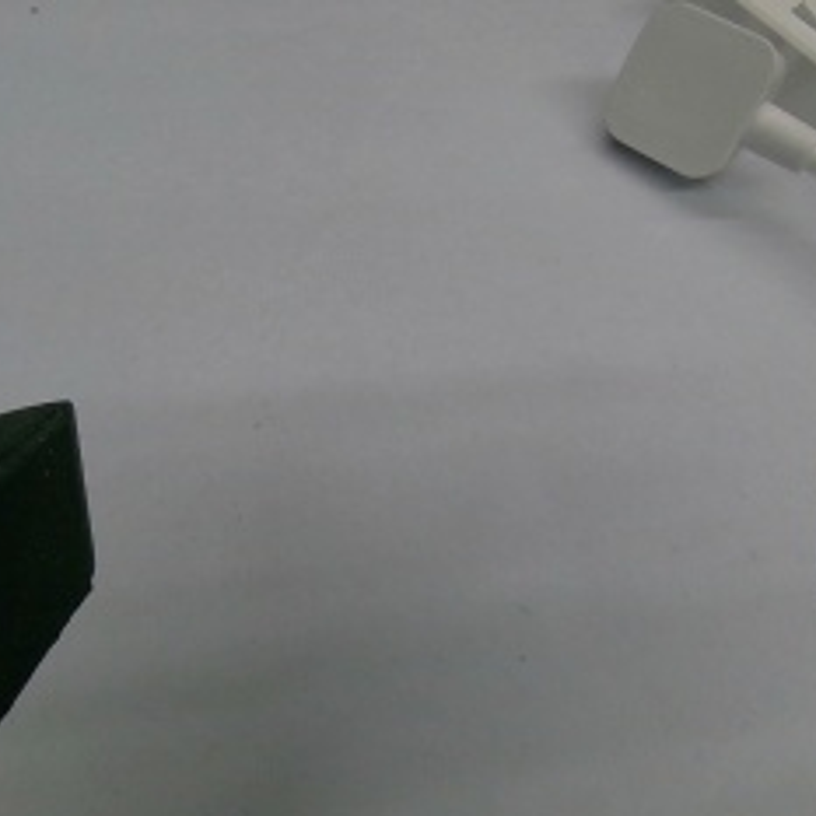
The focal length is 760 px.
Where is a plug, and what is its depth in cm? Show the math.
Pixel: (695, 89)
Endpoints: (629, 60), (751, 121)
Size in pixels = √((751 − 629)² + (121 − 60)²) = 136 px
Real size ≈ 3.6 cm
Distance from the camera = focal length × real size / size in pixels = 760 × 3.6 / 136 = 20.1 cm
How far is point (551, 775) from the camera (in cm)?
13.8
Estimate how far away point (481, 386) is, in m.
0.17
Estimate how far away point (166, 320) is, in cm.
17.6
